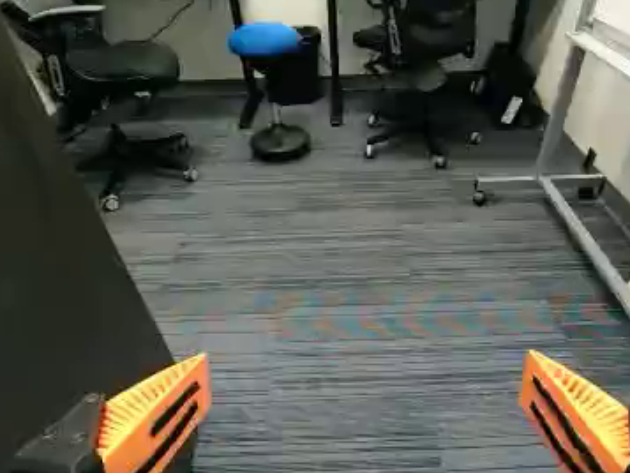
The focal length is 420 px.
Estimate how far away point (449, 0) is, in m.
1.72
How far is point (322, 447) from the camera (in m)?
1.06
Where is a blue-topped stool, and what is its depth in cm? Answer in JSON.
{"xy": [281, 52], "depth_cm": 181.5}
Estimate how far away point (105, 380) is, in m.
0.65
